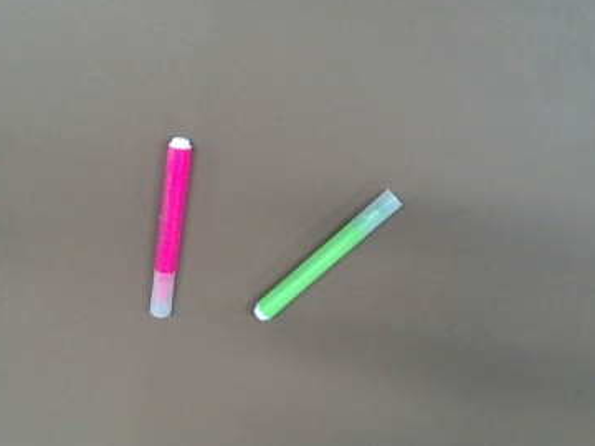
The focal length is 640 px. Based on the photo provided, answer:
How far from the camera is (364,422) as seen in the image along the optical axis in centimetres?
51.6

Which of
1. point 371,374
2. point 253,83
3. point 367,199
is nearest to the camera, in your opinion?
point 253,83

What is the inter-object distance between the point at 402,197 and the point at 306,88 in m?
0.10

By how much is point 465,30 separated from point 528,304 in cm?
20.7

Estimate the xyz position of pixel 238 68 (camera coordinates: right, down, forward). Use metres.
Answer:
(-0.040, -0.103, 0.434)

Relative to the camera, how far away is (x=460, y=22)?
44.0cm

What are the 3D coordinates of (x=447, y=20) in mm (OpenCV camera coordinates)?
(96, -132, 439)

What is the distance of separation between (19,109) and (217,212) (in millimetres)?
155

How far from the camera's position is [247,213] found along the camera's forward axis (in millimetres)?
461

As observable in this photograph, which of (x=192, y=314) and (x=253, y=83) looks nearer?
(x=253, y=83)

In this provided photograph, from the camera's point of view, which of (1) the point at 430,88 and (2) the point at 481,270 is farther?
(2) the point at 481,270

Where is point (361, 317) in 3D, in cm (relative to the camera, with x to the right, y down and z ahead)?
(4.7, 7.3, 49.1)

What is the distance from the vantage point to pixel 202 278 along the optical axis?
18.56 inches

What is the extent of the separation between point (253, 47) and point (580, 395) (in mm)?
371

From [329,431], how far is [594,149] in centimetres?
28.7

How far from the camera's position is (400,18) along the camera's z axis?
43.6 cm

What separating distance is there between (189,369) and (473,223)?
9.42 inches

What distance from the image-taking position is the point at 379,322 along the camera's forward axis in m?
0.49

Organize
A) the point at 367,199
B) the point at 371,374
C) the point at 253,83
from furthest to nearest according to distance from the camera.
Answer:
the point at 371,374 → the point at 367,199 → the point at 253,83

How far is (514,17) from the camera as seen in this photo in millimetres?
443

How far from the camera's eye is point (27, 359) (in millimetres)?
476

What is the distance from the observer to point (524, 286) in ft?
1.62

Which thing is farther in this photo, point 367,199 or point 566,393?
point 566,393
